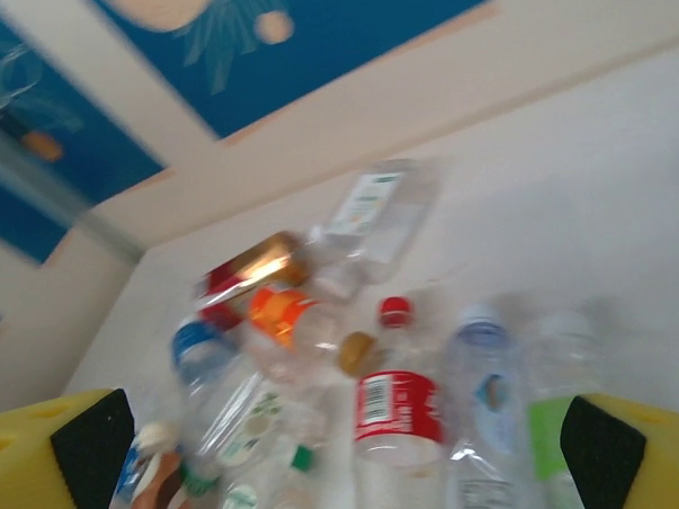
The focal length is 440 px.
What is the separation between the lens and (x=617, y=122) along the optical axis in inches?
16.42

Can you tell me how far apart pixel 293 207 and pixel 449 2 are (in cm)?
34.2

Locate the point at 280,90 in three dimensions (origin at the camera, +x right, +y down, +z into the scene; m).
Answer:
(-0.076, -0.212, 0.572)

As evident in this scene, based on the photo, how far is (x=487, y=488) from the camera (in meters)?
0.240

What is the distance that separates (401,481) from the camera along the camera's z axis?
0.322m

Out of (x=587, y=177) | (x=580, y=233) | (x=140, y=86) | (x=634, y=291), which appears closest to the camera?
(x=634, y=291)

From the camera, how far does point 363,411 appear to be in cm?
30.7

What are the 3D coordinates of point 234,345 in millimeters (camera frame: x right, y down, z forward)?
(-127, 110, 534)

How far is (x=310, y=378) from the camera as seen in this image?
0.434 meters

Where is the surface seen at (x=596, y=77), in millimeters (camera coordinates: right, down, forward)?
(276, -191, 471)

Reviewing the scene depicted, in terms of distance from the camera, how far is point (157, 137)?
680 mm

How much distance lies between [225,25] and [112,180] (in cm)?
40.4

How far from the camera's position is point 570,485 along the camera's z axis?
0.712 ft

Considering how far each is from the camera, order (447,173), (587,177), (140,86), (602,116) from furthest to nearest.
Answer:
(140,86), (447,173), (602,116), (587,177)

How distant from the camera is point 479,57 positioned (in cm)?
48.6

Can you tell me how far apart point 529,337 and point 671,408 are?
0.089m

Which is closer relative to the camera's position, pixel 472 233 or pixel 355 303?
pixel 472 233

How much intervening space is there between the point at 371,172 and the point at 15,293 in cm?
66.3

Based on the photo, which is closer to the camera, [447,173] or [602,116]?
[602,116]

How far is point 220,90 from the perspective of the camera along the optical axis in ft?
1.938

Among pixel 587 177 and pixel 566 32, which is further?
pixel 566 32

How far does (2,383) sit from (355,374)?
0.664 m

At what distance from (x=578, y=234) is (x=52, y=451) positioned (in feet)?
1.271
